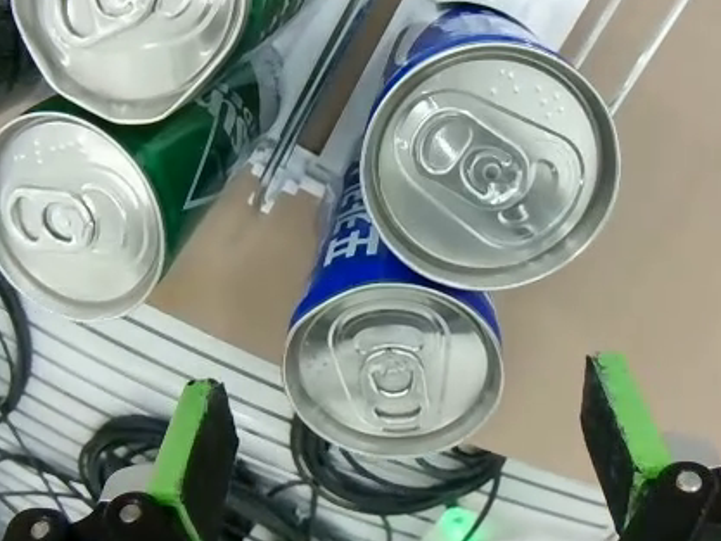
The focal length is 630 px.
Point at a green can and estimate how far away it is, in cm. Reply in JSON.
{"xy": [92, 203], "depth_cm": 12.1}
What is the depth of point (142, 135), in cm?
12.3
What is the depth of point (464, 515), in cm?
54.8
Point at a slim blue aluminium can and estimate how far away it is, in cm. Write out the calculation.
Position in the image: (491, 149)
Edge pixels: (452, 286), (532, 34)
Size in pixels = √((532 − 452)² + (286 − 34)²) = 264 px
True size ≈ 5.2 cm
Depth = focal length × true size ÷ size in pixels = 630 × 5.2 ÷ 264 = 12.4 cm
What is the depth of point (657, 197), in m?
0.28
